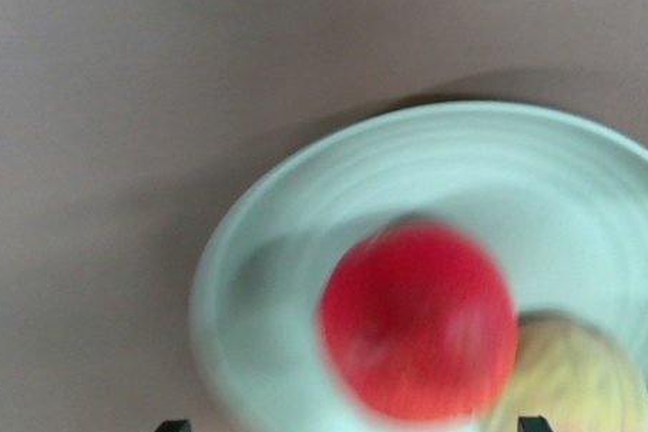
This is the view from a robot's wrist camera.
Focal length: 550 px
how far is the pale green plate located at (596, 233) away from the gripper tips Distance from the fingertips to the pale green plate: 13.8 cm.
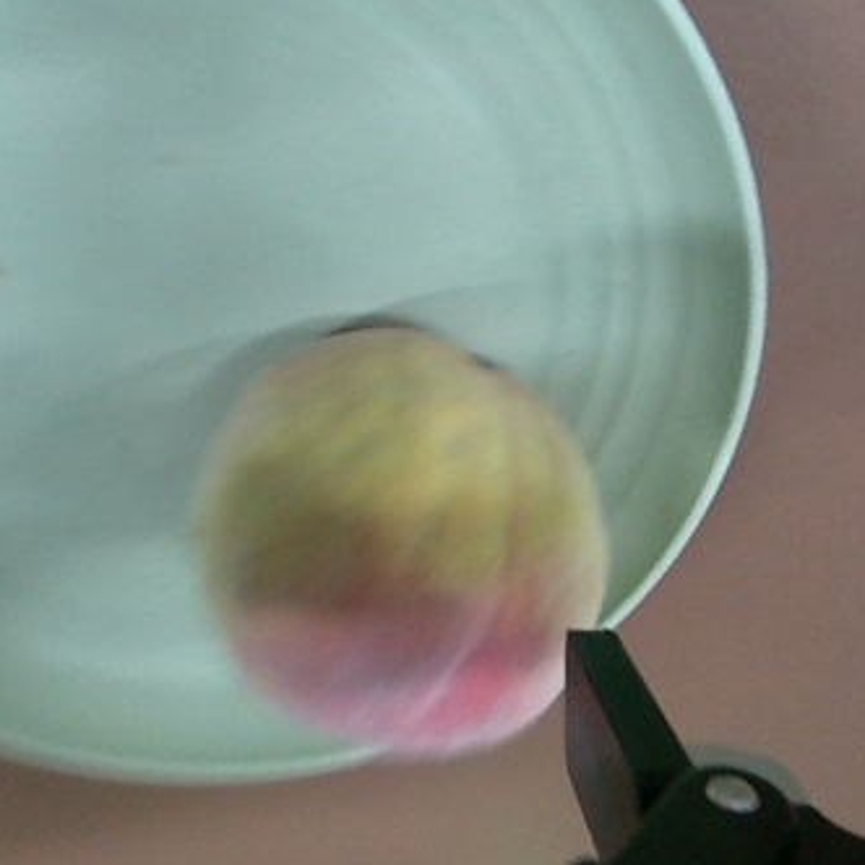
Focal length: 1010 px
how far is the peach away from the gripper tips Distance from the fingertips to the peach: 2.9 cm.
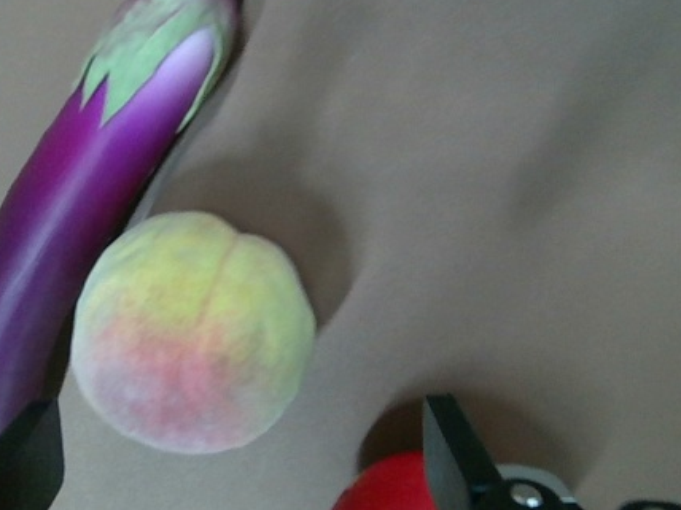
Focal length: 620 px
how far is the eggplant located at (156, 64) away from the gripper tips Distance from the fingertips to the eggplant: 10.2 cm.
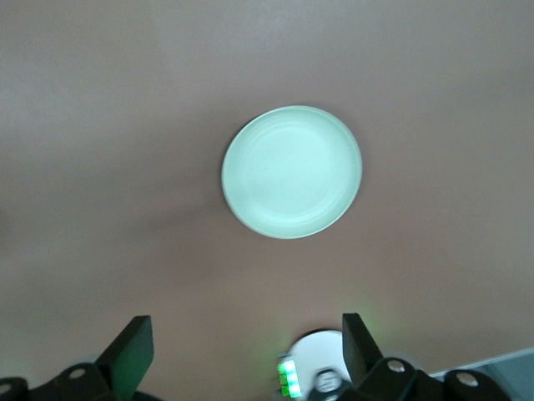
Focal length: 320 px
how far is the pale green plate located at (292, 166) away from the gripper tips Distance from the fingertips to the pale green plate: 39.6 cm.
